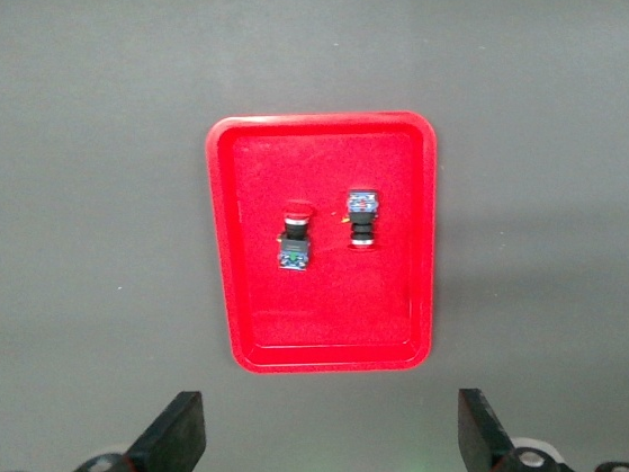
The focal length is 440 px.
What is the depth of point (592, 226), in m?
0.56
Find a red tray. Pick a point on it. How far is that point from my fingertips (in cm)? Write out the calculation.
Where the fingertips would meet: pixel (332, 418), depth ≈ 16.4 cm
Red tray: pixel (355, 311), depth ≈ 58.9 cm
Forward = object depth − fingertip depth = 58.9 − 16.4 = 42.5 cm
Right of the fingertips ≈ 0.3 cm
Down from the fingertips ≈ 1.5 cm
Total distance = √(forward² + right² + down²) = √(42.5² + 0.3² + 1.5²) = 42.5 cm
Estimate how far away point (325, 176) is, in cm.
53.5
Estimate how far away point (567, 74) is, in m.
0.50
